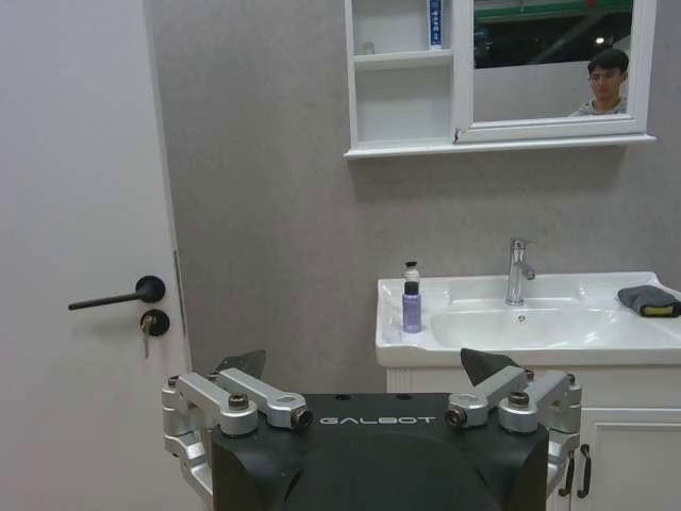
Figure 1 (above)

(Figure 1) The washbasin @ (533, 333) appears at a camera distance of 1157mm.
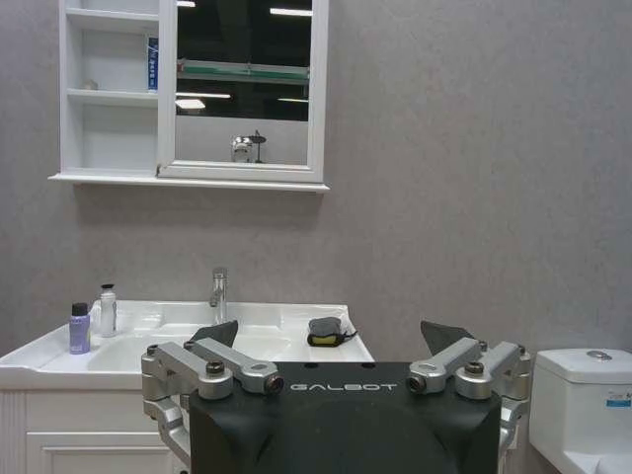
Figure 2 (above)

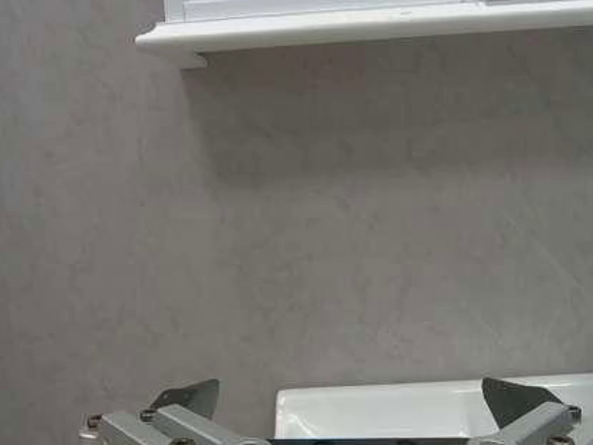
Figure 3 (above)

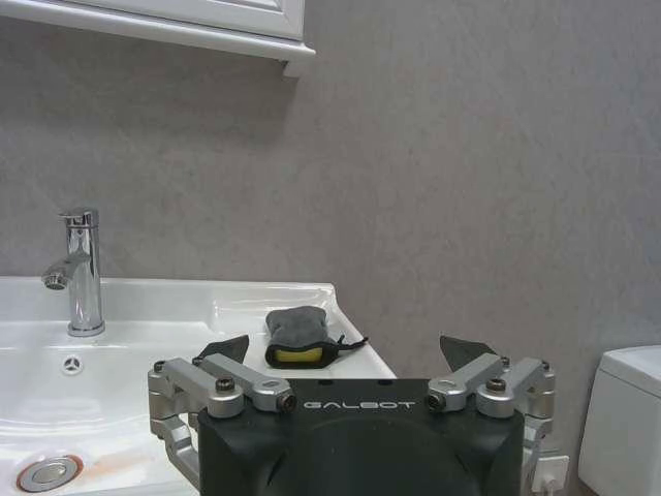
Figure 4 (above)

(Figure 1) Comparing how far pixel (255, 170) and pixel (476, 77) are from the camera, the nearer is pixel (476, 77).
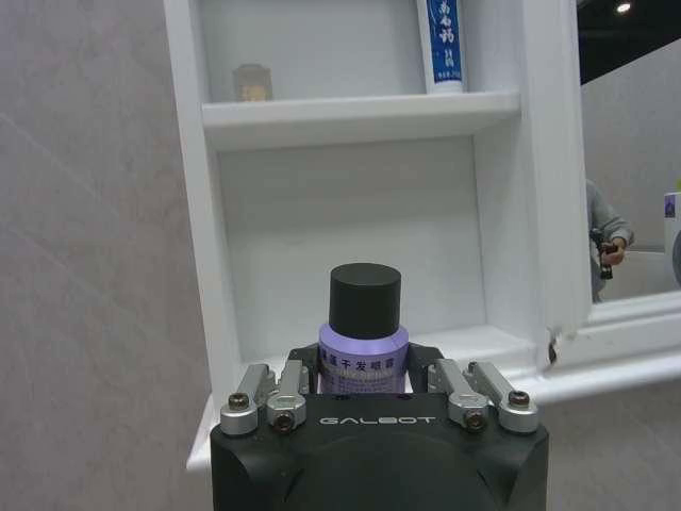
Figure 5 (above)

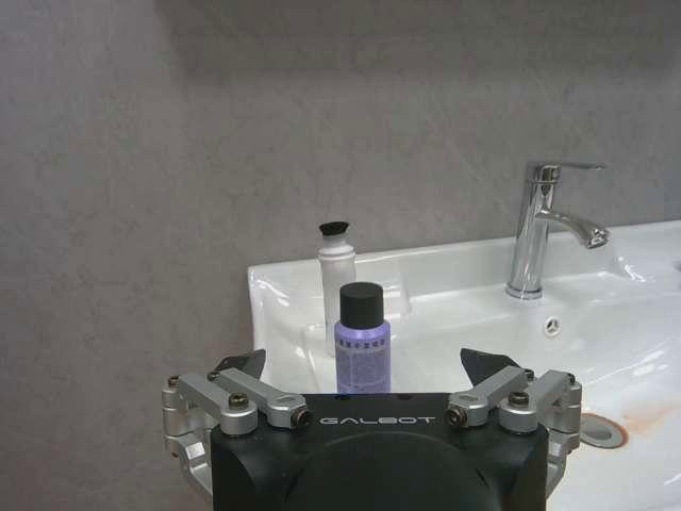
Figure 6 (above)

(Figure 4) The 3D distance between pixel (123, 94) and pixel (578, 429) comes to 1225mm.
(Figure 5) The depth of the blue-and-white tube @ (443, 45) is 392mm.
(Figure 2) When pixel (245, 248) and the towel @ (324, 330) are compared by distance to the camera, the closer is the towel @ (324, 330).
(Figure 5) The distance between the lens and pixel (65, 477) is 412mm.
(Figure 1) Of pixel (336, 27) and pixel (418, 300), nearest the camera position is pixel (418, 300).
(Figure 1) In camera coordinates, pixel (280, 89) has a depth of 1235mm.
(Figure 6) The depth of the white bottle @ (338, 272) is 442mm.
